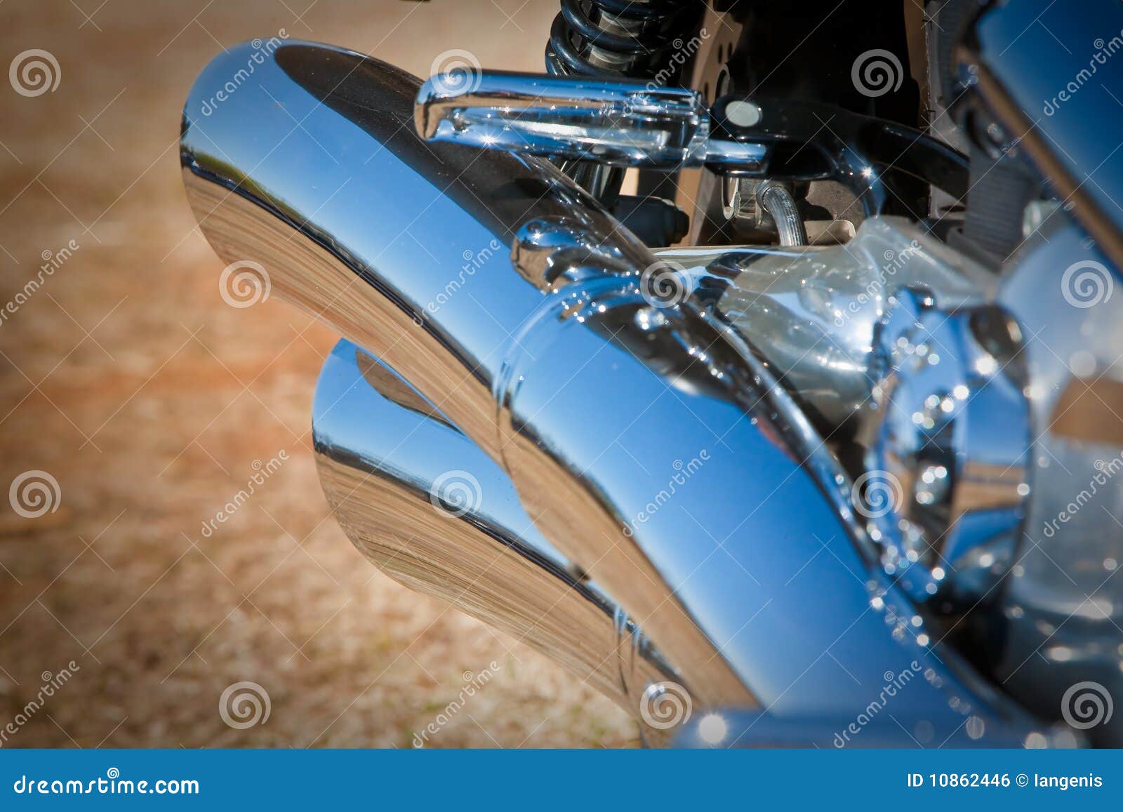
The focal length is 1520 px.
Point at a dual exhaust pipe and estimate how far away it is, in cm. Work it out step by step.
Position in the image: (552, 413)
Endpoints: (201, 82), (989, 742)
Size in pixels = sqrt((989 - 201)^2 + (742 - 82)^2) = 1028 px
Physical size: about 45.0 cm
Depth = focal length * physical size / size in pixels = 1520 * 45.0 / 1028 = 66.5 cm
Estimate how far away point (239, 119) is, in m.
0.753
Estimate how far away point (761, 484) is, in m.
0.591
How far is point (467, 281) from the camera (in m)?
0.684
